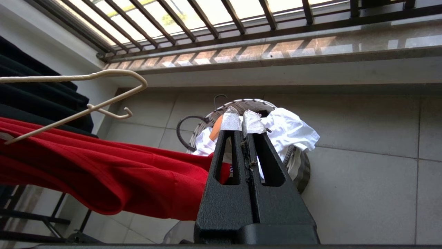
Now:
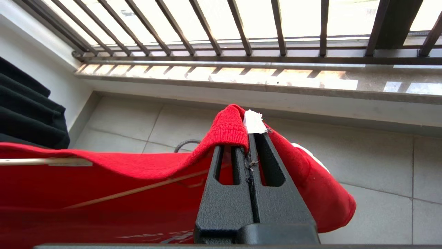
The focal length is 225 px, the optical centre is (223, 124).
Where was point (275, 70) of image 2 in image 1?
[268, 45]
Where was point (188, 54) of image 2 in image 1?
[190, 41]
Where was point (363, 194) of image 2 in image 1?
[367, 158]
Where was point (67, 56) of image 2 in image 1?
[92, 58]
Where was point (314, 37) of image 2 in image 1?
[299, 8]
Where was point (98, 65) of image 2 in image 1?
[118, 63]
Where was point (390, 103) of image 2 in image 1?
[385, 63]
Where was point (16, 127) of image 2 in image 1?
[49, 112]
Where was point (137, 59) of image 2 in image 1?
[149, 53]
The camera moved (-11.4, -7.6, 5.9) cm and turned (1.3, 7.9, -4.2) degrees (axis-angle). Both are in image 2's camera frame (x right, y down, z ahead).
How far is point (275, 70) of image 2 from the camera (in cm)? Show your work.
Same point in image 1: (268, 45)
Lens distortion: small
With the camera's turn undone = (268, 45) rotated by (-1.3, -7.9, 4.2) degrees = (242, 54)
Parallax in x = 242 - 275 = -33 px
Pixels from centre = 242 - 223 = 19 px
Depth = (focal length * move right - pixels from centre * move ahead) / parallax = (225 * (-11.4) - 19 * 5.9) / (-33) = (-2565 - 112.1) / (-33) = -2677.1 / (-33) = 81.1 cm
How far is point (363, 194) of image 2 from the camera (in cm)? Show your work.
Same point in image 1: (367, 158)
Lens distortion: small
With the camera's turn undone = (367, 158) rotated by (-1.3, -7.9, 4.2) degrees = (324, 169)
Parallax in x = 324 - 363 = -39 px
Pixels from centre = 324 - 223 = 101 px
Depth = (focal length * move right - pixels from centre * move ahead) / parallax = (225 * (-11.4) - 101 * 5.9) / (-39) = (-2565 - 595.9) / (-39) = -3160.9 / (-39) = 81.0 cm
